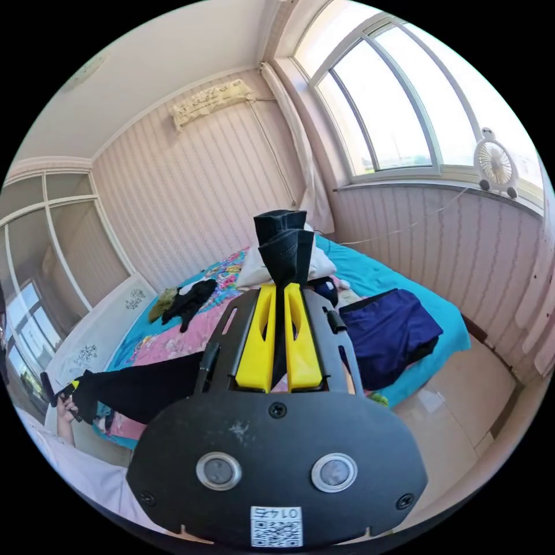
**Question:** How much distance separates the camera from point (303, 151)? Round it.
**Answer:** About 1.4 m

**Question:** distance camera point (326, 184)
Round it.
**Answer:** About 1.8 m

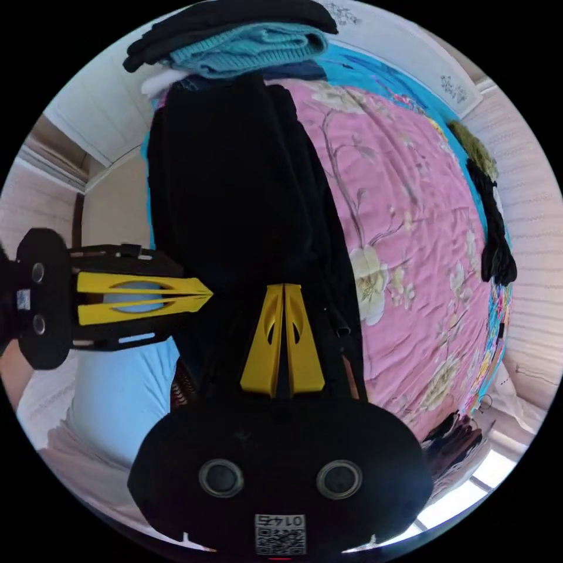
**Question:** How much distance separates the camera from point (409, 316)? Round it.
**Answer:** About 0.2 m

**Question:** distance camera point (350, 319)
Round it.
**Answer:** About 0.2 m

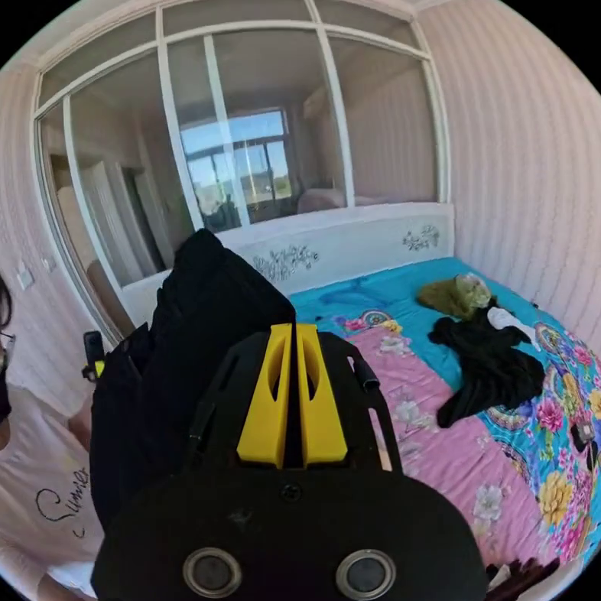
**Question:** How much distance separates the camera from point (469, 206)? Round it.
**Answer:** About 1.3 m

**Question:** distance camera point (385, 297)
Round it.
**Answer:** About 1.3 m

